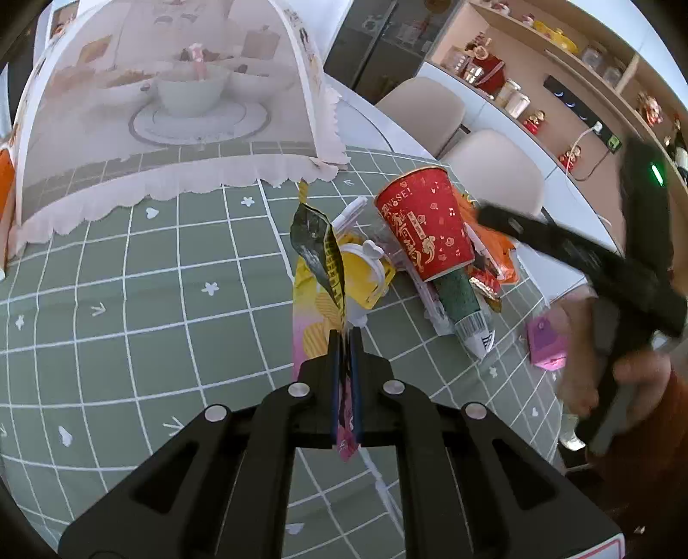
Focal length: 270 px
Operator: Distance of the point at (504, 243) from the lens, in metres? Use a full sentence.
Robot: The estimated depth of the point at (504, 243) from the camera is 0.306 m.
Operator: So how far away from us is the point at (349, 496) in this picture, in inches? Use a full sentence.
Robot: Looking through the camera, the point at (349, 496) is about 5.3 in away.
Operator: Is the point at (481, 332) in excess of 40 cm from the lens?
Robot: no
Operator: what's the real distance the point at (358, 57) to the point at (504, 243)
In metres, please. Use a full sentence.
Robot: Going straight from the point at (358, 57) to the point at (504, 243) covers 1.664 m.
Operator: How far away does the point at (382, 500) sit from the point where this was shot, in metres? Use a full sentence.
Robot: Looking through the camera, the point at (382, 500) is about 0.140 m away.
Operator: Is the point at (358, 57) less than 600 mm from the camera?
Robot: no
